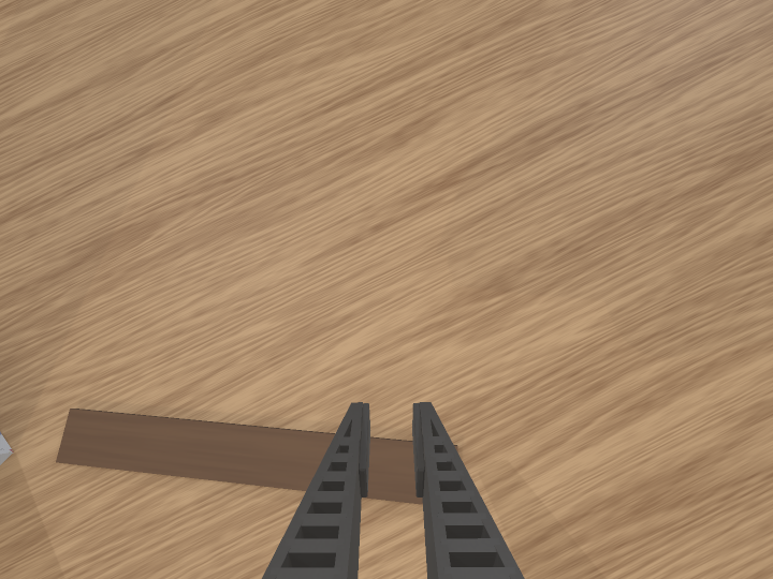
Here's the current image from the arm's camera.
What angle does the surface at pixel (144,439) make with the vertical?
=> 90 degrees
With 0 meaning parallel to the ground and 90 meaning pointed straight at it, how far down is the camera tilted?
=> 74 degrees
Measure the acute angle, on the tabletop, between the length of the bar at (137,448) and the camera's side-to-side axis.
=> 5 degrees
